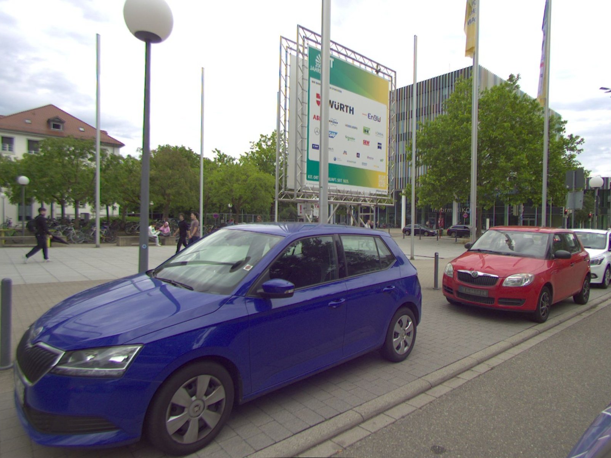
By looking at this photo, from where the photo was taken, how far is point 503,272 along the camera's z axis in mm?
5932

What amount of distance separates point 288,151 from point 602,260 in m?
8.39

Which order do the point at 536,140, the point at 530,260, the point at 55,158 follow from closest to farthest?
1. the point at 530,260
2. the point at 55,158
3. the point at 536,140

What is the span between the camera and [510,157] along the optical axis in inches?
966

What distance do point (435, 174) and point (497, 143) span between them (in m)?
4.63

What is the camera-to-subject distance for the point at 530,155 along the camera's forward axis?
24376mm

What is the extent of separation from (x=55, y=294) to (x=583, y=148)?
27.2 meters

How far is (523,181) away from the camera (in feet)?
75.0

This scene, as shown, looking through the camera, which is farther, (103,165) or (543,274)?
(103,165)

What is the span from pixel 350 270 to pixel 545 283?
3.92 m

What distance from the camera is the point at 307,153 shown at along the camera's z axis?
26.9ft

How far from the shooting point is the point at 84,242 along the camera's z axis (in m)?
21.0

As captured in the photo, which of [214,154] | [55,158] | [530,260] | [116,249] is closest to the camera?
[530,260]

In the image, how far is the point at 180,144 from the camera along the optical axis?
68464 millimetres

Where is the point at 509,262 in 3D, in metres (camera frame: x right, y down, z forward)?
(3.32, 0.52, 6.13)

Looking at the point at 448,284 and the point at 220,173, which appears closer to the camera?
the point at 448,284

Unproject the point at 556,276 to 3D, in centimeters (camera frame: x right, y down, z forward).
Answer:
(419, 76, 627)

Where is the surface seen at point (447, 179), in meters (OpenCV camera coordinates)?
(10.50, -3.56, 27.91)

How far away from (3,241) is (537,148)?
31.4 m

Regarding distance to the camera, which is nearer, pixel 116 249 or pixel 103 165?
pixel 116 249

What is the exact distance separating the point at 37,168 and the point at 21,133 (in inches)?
1322

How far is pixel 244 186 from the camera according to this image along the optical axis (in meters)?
30.3

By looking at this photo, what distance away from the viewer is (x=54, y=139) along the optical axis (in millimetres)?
21608
